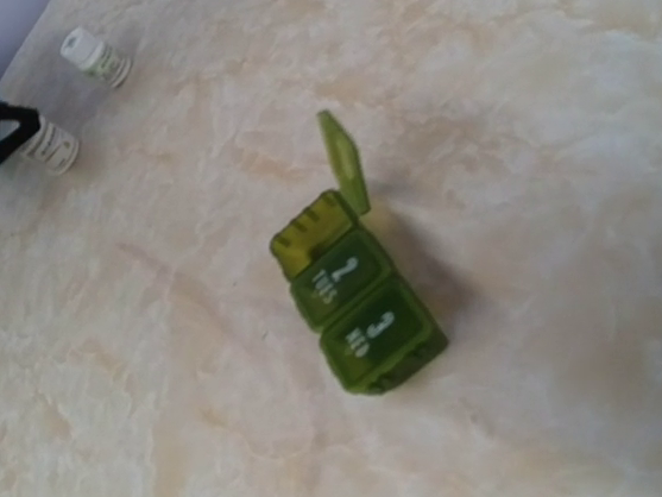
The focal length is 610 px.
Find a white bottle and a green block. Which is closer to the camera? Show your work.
White bottle: at (90, 54), depth ≈ 42.4 cm
Green block: at (380, 343), depth ≈ 21.5 cm
Comparison: 21.5 < 42.4
Closer: green block
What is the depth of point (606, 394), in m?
0.190
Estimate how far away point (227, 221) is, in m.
0.323
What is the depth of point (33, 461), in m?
0.341
